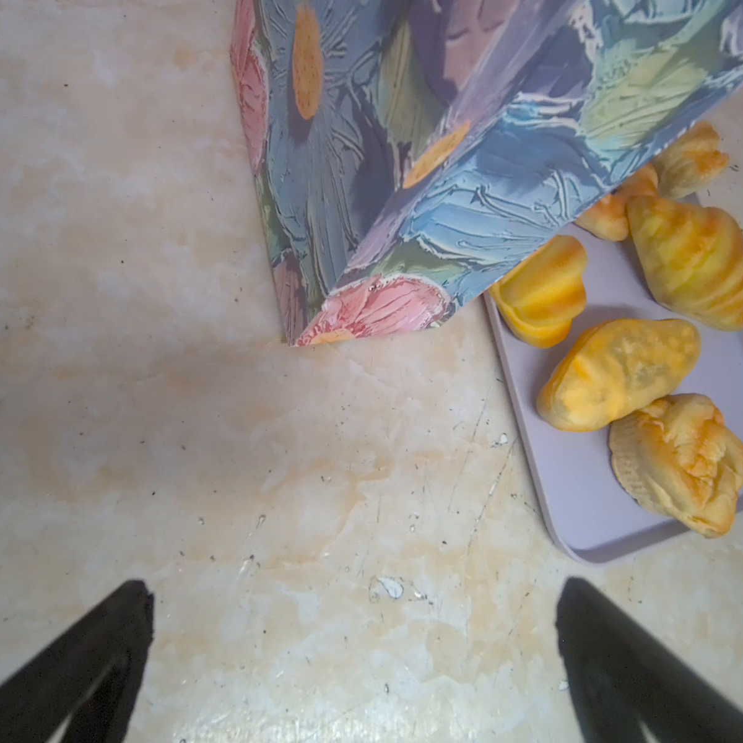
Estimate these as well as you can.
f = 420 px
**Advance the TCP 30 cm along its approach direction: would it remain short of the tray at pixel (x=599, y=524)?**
no

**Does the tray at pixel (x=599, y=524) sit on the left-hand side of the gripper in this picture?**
no

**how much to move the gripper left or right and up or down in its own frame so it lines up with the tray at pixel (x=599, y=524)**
right by 17.3 cm, then down by 13.4 cm

